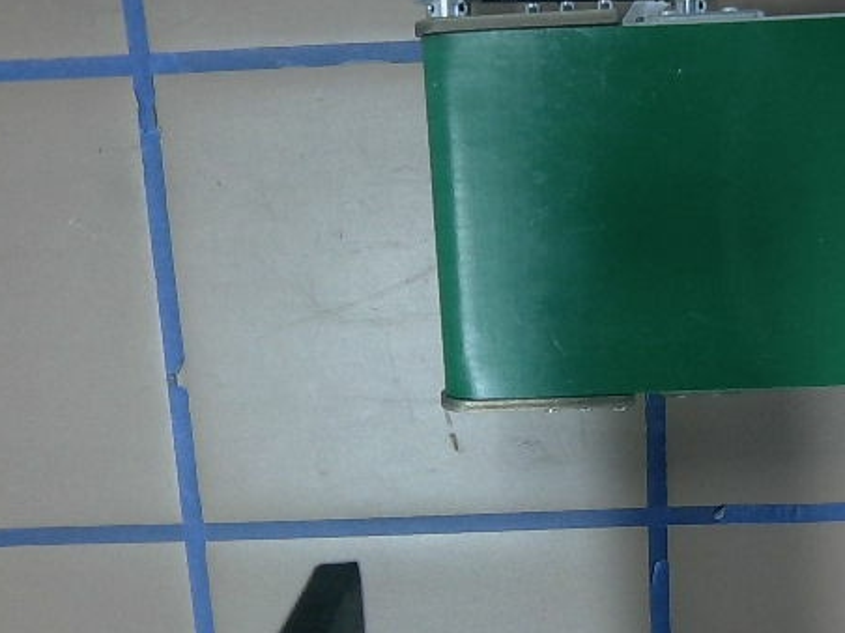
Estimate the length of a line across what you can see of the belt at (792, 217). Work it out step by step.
Actual size ≈ 14.8 cm
Edges: (783, 17), (801, 385)
Apparent size = sqrt((801 - 783)^2 + (385 - 17)^2) = 368 px
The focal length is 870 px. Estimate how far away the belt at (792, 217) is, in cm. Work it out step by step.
Depth = focal length * actual size / apparent size = 870 * 14.8 / 368 = 35.0 cm
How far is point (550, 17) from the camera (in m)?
0.335
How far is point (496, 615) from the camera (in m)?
0.456
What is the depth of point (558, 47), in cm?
33.9
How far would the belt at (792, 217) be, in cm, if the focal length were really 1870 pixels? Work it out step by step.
Depth = focal length * actual size / apparent size = 1870 * 14.8 / 368 = 75.2 cm
